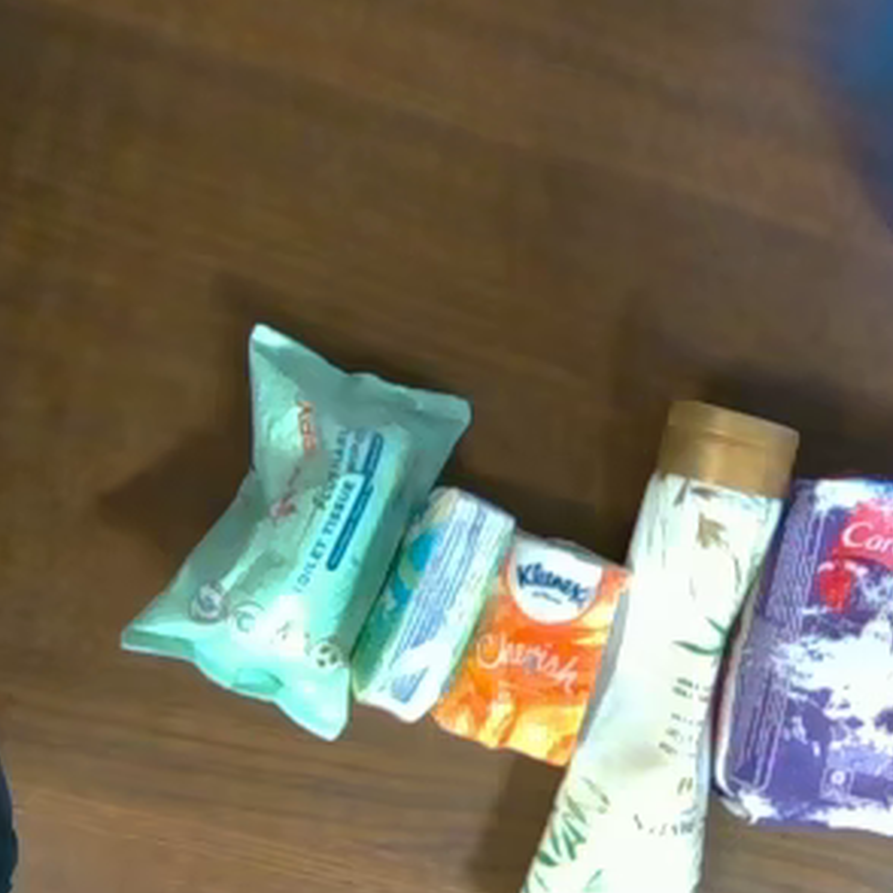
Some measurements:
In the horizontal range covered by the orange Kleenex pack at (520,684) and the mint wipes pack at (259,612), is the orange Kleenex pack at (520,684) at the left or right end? Right.
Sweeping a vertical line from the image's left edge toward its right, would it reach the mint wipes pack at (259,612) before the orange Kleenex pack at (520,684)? Yes.
